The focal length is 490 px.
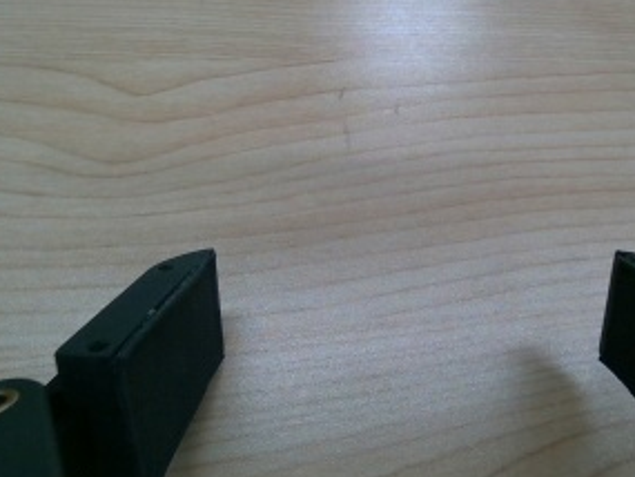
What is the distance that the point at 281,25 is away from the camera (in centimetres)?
16.1

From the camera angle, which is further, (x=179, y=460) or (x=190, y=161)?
(x=190, y=161)

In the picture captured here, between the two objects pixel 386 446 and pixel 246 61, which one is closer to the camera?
pixel 386 446

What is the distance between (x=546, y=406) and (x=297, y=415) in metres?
0.054

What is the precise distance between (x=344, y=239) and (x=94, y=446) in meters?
0.071

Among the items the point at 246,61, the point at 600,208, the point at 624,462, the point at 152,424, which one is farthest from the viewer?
the point at 246,61

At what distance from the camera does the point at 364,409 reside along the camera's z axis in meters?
0.100

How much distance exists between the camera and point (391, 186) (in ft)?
0.424

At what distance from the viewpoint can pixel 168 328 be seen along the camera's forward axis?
74mm

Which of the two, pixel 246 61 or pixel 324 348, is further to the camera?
pixel 246 61

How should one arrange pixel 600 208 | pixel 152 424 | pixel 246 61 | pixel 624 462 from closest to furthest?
pixel 152 424, pixel 624 462, pixel 600 208, pixel 246 61

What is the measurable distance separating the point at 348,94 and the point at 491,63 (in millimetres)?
51

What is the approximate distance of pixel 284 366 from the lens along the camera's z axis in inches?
4.14

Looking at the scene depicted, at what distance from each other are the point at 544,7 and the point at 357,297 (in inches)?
5.39

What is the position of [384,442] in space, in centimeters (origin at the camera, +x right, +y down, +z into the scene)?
(1.4, 4.2, 9.7)

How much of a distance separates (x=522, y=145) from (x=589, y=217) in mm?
28

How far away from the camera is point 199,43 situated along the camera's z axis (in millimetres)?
156

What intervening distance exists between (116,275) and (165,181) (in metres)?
0.027

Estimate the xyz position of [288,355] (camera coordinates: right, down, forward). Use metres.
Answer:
(-0.006, 0.026, 0.106)

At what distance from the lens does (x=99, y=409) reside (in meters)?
0.065

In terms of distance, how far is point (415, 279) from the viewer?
0.379 ft

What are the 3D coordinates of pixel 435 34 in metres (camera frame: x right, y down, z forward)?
(0.040, -0.069, 0.161)

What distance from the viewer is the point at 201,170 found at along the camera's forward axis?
0.430 ft
